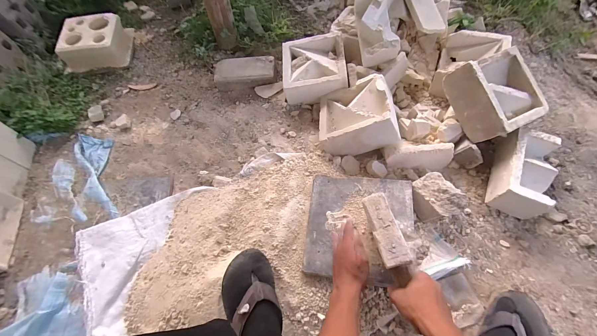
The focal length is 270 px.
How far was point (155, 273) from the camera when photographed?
2.142 ft

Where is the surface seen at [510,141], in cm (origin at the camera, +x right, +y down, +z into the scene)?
(54.6, -6.9, 68.7)

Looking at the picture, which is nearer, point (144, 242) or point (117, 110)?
point (144, 242)

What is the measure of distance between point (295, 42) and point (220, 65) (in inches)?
10.93

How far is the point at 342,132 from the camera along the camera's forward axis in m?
0.723

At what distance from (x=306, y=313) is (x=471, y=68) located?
2.286 feet

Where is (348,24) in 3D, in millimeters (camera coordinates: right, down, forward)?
(167, -481, 894)

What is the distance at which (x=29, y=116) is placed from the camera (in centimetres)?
86.8

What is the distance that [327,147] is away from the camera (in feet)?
2.472

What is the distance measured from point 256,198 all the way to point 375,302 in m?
0.371

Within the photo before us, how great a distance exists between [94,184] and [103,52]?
591 mm

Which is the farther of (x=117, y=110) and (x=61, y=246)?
(x=117, y=110)

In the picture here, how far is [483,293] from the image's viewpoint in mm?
599

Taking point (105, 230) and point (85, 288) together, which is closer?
point (85, 288)

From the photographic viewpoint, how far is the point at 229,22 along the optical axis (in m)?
0.961

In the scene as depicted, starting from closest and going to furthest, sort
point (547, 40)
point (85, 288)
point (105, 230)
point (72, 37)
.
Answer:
point (85, 288) < point (105, 230) < point (547, 40) < point (72, 37)

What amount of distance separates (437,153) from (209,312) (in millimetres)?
666

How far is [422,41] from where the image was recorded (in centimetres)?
94.9

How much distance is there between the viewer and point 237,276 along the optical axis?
0.565 metres

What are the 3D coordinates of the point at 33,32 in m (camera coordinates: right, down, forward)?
(-1.077, -0.550, 1.084)

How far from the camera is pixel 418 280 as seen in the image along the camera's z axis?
482 mm

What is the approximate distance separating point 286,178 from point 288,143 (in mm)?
149

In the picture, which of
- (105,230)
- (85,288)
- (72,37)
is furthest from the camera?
(72,37)
